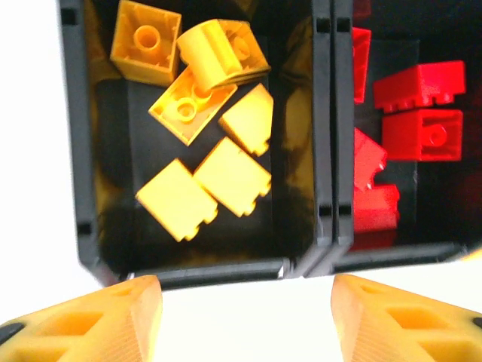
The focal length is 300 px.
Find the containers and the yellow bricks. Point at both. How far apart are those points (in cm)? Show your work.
Containers: at (322, 150), depth ≈ 14.5 cm
Yellow bricks: at (203, 173), depth ≈ 17.9 cm
Difference in the image plane ≈ 6.3 cm
Depth difference = 17.9 - 14.5 = 3.4 cm
Straight-line distance = sqrt(difference in the image plane^2 + depth difference^2) = sqrt(6.3^2 + 3.4^2) = 7.2 cm
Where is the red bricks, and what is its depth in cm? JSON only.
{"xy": [418, 113], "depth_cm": 19.0}
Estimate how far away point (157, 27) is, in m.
0.163
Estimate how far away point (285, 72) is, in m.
0.177
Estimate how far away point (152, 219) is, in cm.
20.7
